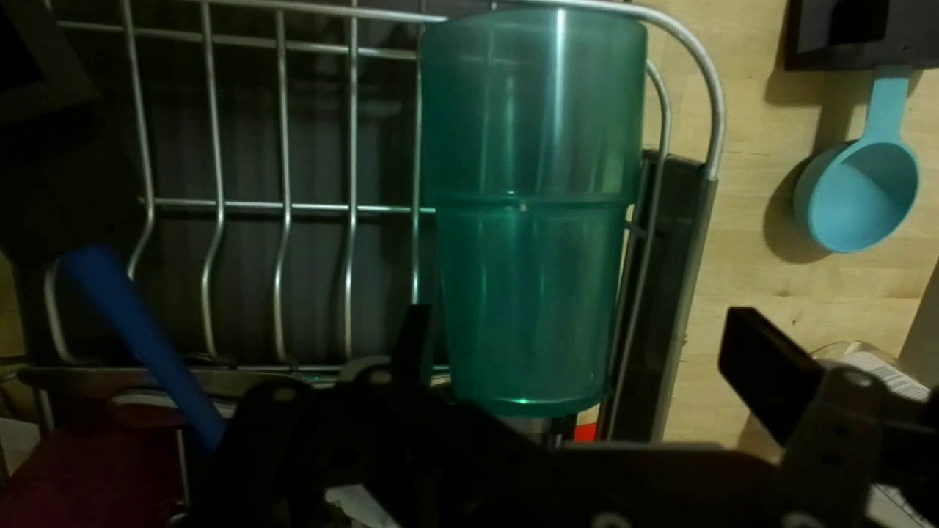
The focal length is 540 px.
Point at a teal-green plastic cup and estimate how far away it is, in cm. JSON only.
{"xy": [532, 81], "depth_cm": 17.8}
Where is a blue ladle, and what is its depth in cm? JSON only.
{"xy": [859, 180], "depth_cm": 33.8}
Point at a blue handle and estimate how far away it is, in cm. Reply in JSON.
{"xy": [92, 266], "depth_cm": 19.8}
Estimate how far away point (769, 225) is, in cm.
35.6
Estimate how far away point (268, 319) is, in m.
0.297
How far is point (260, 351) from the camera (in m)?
0.301
